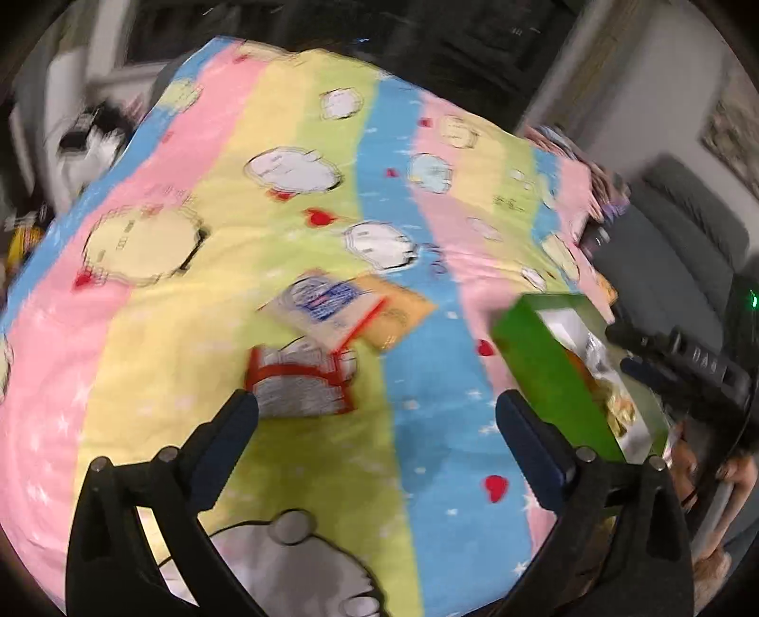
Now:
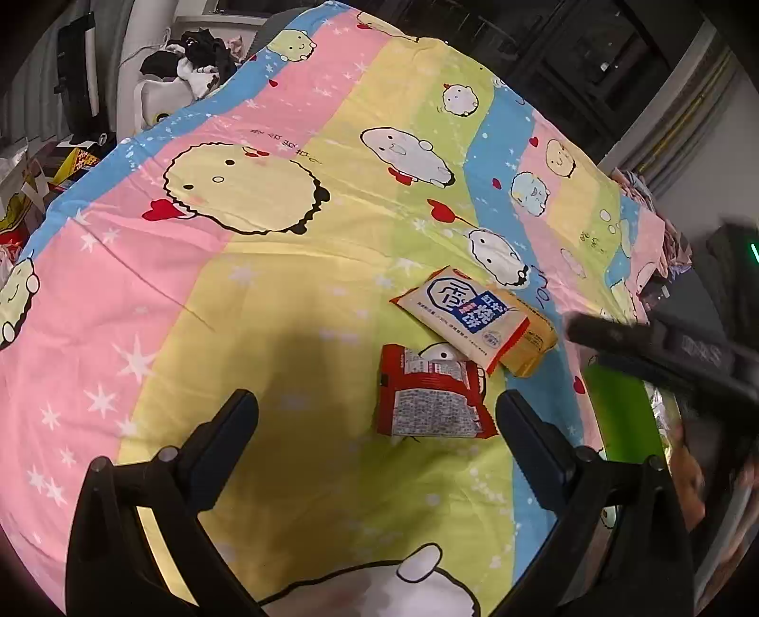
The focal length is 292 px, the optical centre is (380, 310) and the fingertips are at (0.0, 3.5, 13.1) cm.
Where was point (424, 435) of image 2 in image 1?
[279, 415]
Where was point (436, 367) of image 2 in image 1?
[290, 357]
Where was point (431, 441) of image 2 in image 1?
[291, 420]
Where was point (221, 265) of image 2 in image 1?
[126, 312]
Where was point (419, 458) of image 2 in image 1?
[282, 435]
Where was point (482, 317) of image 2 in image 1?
[333, 306]
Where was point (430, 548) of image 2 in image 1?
[298, 514]
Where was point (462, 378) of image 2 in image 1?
[319, 362]
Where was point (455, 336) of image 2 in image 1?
[309, 328]
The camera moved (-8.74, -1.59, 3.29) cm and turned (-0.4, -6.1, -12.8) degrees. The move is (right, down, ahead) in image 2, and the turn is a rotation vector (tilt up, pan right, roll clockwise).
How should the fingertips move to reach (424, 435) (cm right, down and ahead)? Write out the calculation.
Match in image 1: (279, 415)
Lens distortion: too large to triangulate
Depth ≈ 15.6 cm
Right of the camera ≈ 2.5 cm
Down from the camera ≈ 7.2 cm
Offset = (right, down, depth) - fingertips = (2.5, 7.2, 15.6) - (0.0, 3.5, 13.1) = (2.5, 3.7, 2.5) cm
Between the fingers? no
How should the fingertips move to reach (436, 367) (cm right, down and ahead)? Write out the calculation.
Match in image 1: (290, 357)
Lens distortion: small
Without the rotation = (290, 357) rotated by (0.4, 6.1, 12.8) degrees = (315, 337)
Disparity in x = 315 - 436 = -121 px
Pixels from centre = 315 - 380 = -65 px
Depth = (focal length * move right - pixels from centre * move ahead) / disparity = (292 * (-8.74) - (-65) * 3.29) / (-121) = (-2552.08 - (-213.85)) / (-121) = -2338.23 / (-121) = 19.3 cm
Right of the camera = (x - centre x) * depth / focal length = (436 - 380) * 19.3 / 292 = 3.7 cm
Down from the camera = (y - centre y) * depth / focal length = (367 - 310) * 19.3 / 292 = 3.8 cm
Offset = (right, down, depth) - fingertips = (3.7, 3.8, 19.3) - (0.0, 3.5, 13.1) = (3.7, 0.3, 6.2) cm
Between the fingers? no
